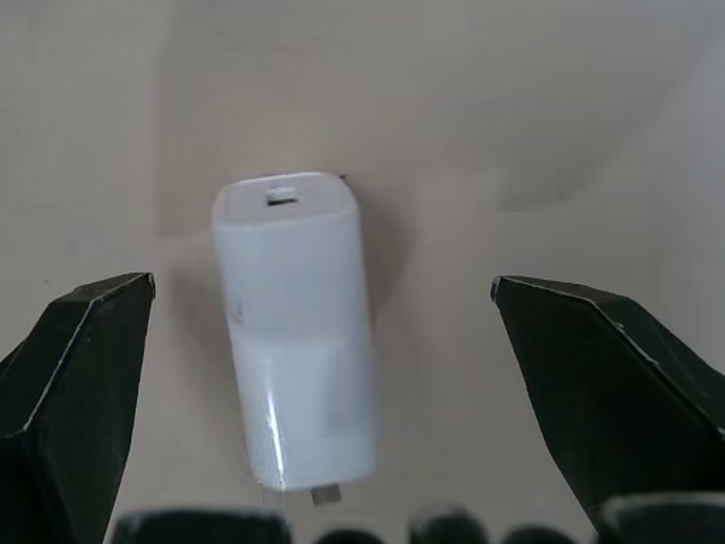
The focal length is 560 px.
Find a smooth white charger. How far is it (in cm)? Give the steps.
Position in the image: (294, 327)
Edges: (231, 346), (371, 332)
Size in the image = sqrt((371 - 231)**2 + (346 - 332)**2) = 141 px
Real size ~ 2.6 cm
Depth = focal length * real size / size in the image = 560 * 2.6 / 141 = 10.3 cm
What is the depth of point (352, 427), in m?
0.10
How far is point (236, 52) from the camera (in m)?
0.12
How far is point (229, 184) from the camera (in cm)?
11.4
